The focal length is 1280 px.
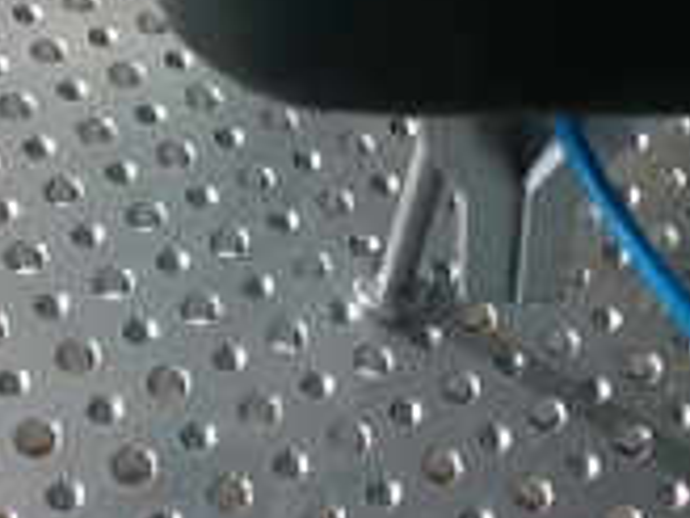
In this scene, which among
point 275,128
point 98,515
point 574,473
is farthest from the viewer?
point 275,128

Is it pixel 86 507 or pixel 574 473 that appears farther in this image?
pixel 574 473

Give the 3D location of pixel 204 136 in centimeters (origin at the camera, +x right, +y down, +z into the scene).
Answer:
(-3.5, -3.0, 31.5)

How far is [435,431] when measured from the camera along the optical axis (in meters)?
0.28

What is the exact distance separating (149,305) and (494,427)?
8.0cm

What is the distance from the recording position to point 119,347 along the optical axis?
27.8 cm

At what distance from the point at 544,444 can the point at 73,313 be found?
0.11 metres

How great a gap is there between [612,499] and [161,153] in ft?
0.44

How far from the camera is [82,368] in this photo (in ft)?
0.91

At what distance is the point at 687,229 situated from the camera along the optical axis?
0.32 meters

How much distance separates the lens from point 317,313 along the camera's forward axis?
29.0 centimetres

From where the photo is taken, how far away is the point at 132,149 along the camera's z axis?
0.31 metres

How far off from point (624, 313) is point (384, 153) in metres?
0.07

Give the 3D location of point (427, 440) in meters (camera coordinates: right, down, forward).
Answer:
(0.018, 0.039, 0.275)

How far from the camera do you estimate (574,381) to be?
28.8 cm

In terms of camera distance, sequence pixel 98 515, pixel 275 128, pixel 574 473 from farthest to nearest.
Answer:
pixel 275 128, pixel 574 473, pixel 98 515

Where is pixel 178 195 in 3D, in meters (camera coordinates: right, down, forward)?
(-0.039, -0.015, 0.303)

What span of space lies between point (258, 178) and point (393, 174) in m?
0.03

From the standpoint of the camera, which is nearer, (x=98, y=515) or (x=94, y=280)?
(x=98, y=515)

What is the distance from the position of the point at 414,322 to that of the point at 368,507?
0.154ft

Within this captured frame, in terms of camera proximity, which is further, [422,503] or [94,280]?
[94,280]

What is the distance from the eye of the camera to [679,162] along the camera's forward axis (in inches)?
13.05

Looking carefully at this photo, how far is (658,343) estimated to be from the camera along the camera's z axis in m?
0.30
